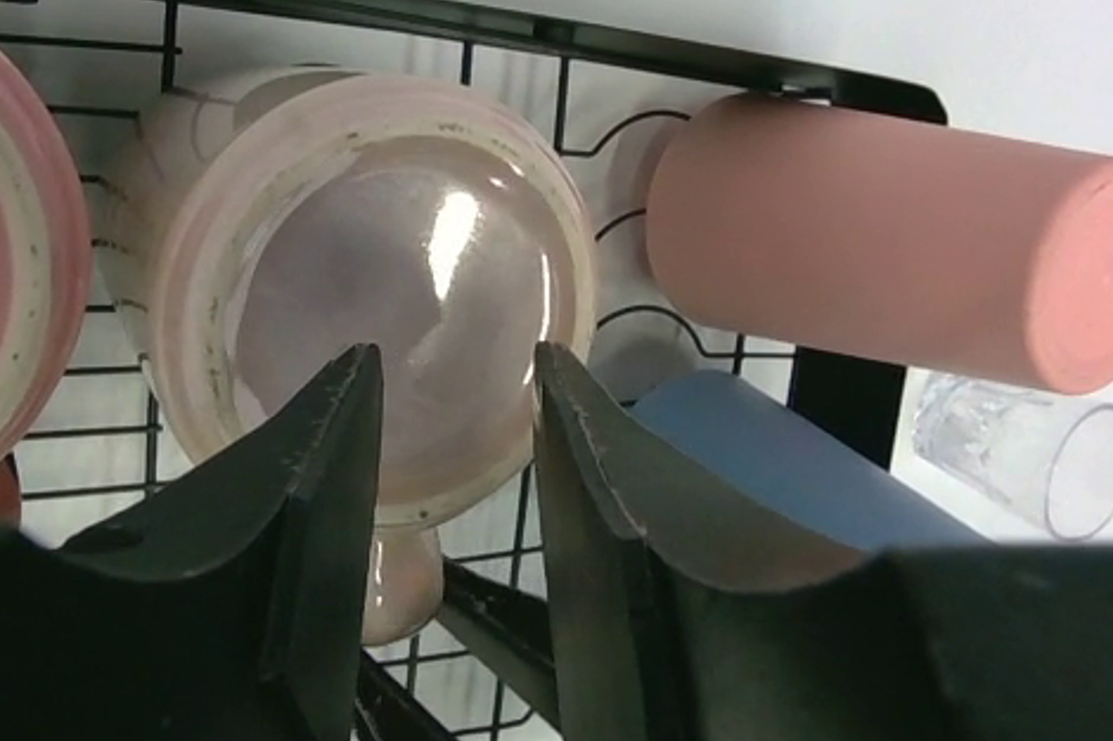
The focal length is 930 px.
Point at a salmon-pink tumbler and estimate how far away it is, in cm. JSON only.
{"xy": [806, 223], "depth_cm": 26.7}
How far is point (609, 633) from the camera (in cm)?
6.5
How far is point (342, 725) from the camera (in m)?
0.095
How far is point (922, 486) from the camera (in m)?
0.454
